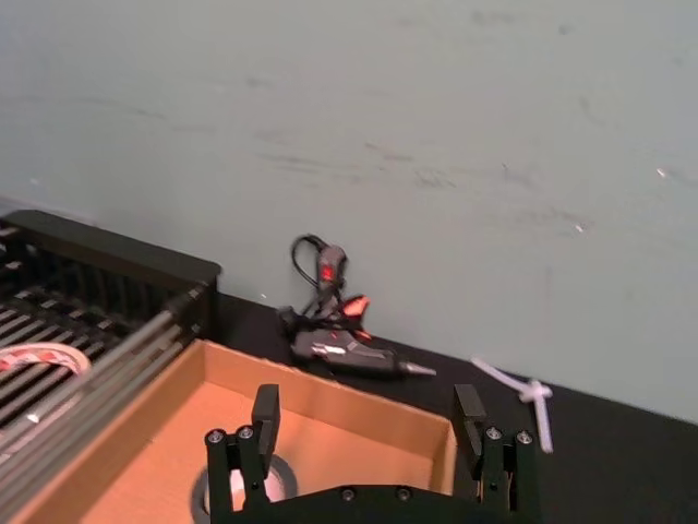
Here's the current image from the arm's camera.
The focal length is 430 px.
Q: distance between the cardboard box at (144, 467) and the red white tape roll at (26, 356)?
about 0.142 meters

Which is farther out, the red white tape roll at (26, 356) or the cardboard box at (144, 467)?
the red white tape roll

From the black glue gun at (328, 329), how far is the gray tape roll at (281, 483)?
about 0.142 meters

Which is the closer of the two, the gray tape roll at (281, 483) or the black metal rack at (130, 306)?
the gray tape roll

